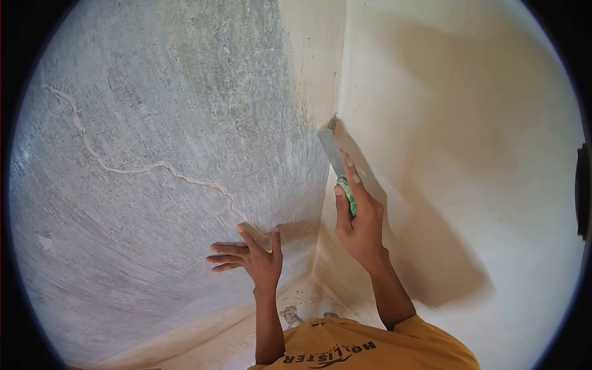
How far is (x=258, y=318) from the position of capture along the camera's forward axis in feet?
1.18

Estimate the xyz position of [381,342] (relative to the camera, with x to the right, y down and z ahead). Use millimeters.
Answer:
(143, 263, 232)

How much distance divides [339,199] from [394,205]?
10.1 centimetres

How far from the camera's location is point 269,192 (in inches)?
11.86

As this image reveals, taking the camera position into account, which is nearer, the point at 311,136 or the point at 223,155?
the point at 223,155

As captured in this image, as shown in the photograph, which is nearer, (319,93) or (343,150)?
(319,93)

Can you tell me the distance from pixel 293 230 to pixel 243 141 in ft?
1.08

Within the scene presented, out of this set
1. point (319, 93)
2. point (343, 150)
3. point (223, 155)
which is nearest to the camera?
point (223, 155)

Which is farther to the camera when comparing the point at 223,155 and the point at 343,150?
the point at 343,150

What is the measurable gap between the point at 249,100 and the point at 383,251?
0.30 metres

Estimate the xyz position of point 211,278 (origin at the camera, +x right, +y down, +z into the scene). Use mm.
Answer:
(-203, 197, 369)

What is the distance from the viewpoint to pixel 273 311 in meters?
0.37

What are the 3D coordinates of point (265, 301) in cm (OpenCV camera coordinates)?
(-7.5, 23.9, 36.2)

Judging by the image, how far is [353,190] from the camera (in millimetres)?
248

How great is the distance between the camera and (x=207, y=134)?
0.16m

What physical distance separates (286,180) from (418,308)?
1.501 ft

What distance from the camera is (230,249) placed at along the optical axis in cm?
31.7

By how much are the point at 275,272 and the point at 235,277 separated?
0.522ft

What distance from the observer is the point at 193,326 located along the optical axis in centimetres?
55.2

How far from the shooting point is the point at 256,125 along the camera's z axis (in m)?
0.20

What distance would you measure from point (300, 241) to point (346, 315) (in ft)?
3.76

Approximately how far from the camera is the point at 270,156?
24.7cm

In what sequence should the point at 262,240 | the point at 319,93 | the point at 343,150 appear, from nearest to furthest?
the point at 319,93, the point at 343,150, the point at 262,240
